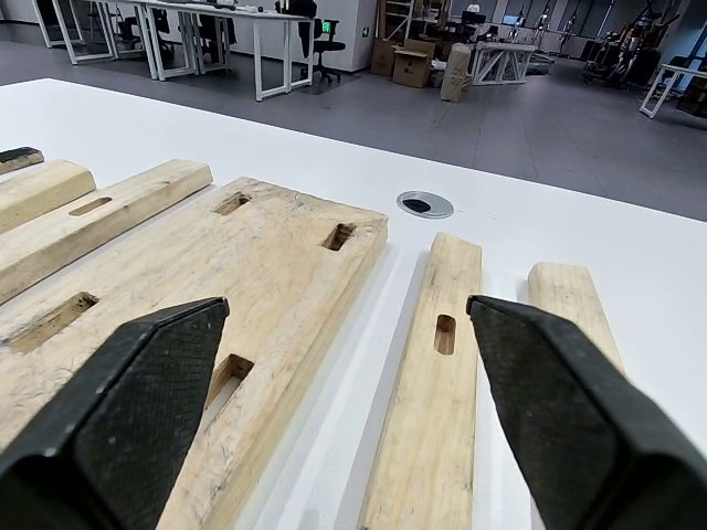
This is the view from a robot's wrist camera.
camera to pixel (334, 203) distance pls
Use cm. 27.5cm.
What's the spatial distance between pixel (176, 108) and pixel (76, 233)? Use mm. 379mm.
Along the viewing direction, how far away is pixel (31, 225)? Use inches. 8.6in.
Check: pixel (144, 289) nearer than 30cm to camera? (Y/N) Y.
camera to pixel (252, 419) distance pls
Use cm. 13.0cm.
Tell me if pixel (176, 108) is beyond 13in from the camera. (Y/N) Y.
